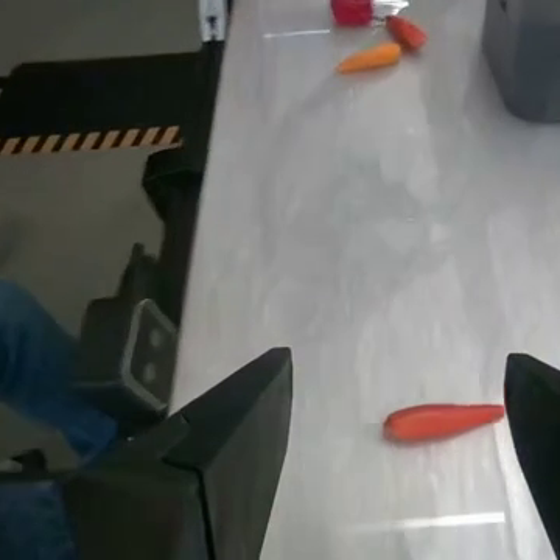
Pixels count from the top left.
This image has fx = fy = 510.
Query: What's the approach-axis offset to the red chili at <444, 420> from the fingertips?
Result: Estimated 10.3cm.
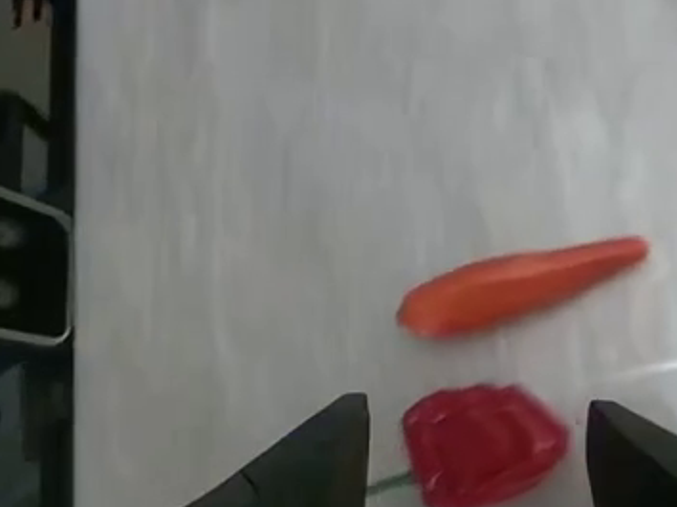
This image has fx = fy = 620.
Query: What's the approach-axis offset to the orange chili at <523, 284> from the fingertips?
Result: Estimated 4.0cm.
